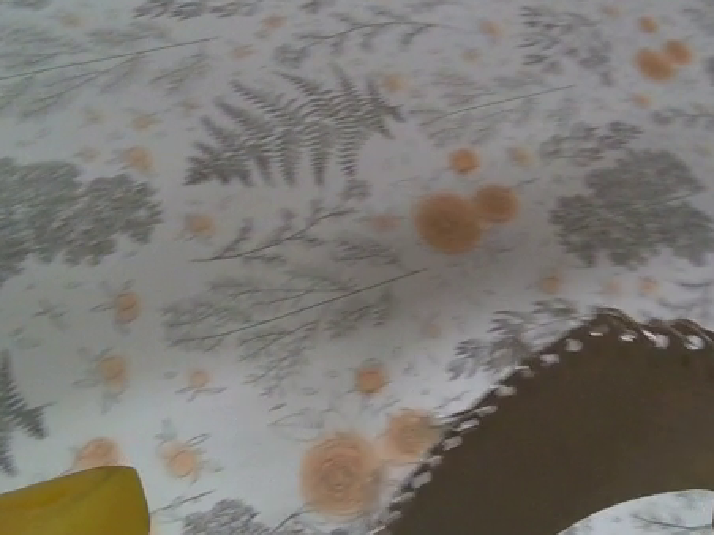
What's the camera depth reading for the spot at 81,174? Use millimeters. -> 372 millimetres
The spot at 646,248 to the spot at 152,157, how far? Use millimeters. -> 338 millimetres
Work out how far the spot at 646,262 is from the camera's viewpoint. Use millimeters. -> 418 millimetres
Based on this photo, what's the distance between the spot at 139,442 and the spot at 81,174? Use millimeters. -> 162 millimetres
Okay, the spot at 139,442 versus the spot at 308,164: which one's closer to the camera? -> The spot at 139,442
I'd like to know the distance between the spot at 308,164 and the spot at 84,40. Use millimeters. -> 168 millimetres
Find the distance between the spot at 646,248 and the camera. Use millimeters. -> 425 millimetres
